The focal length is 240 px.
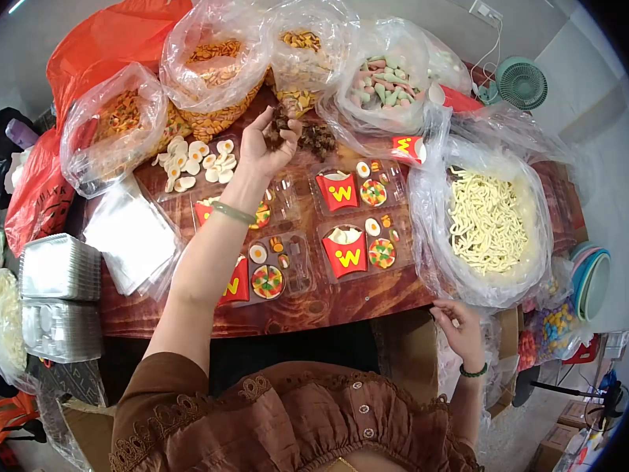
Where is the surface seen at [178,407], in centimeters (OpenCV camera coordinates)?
(-10.3, 13.3, 12.9)

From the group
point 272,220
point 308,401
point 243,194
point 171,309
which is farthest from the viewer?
point 272,220

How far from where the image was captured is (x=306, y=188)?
1.553ft

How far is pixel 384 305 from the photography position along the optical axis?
0.443 m

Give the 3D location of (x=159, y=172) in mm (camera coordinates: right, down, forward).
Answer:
(-339, -143, 441)

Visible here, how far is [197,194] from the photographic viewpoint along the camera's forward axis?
442mm

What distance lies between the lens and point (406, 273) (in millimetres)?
466

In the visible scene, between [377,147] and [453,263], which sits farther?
[377,147]

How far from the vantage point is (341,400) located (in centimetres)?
23.5

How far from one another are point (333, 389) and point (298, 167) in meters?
0.409

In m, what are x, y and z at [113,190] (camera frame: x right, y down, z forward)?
(-0.458, -0.108, 0.402)

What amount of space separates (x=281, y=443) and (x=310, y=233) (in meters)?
0.357

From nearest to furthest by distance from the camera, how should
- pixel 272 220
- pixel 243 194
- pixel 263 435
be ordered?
pixel 263 435 < pixel 243 194 < pixel 272 220

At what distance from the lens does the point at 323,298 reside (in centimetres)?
43.3

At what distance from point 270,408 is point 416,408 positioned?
0.197 meters

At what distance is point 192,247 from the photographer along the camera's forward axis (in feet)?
0.991

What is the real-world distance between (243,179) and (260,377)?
0.257 metres

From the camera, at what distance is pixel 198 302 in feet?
0.943

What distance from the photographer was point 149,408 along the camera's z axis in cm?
11.1

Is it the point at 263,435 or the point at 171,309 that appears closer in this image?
the point at 263,435

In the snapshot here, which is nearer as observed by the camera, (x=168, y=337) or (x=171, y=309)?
(x=168, y=337)

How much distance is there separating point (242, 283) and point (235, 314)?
0.063 metres

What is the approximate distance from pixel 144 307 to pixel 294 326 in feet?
1.015
